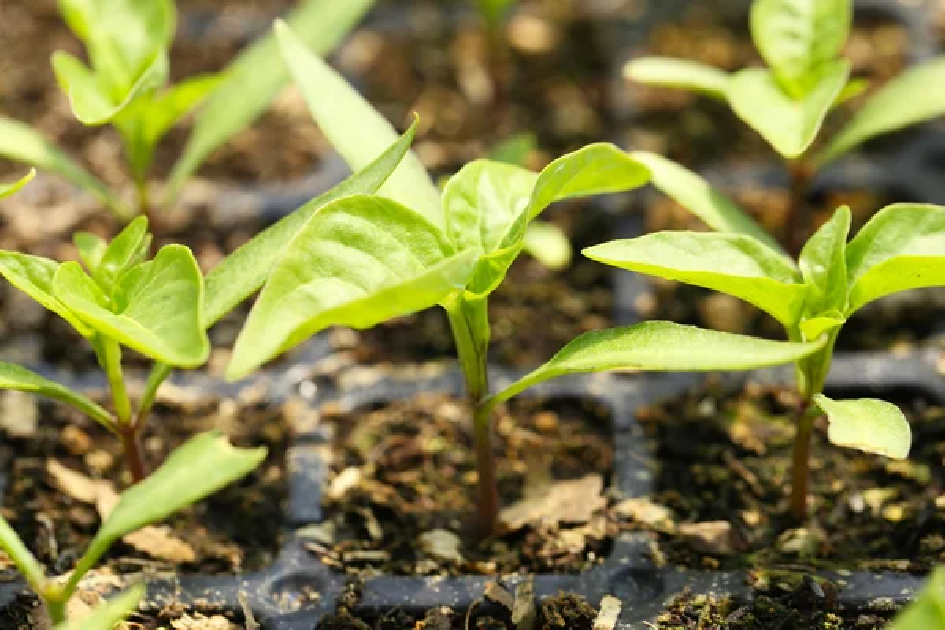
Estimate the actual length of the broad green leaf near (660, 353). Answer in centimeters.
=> 4.1 cm.
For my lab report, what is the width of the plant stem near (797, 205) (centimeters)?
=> 0.3 cm.
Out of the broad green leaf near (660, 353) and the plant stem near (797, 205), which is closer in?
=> The broad green leaf.
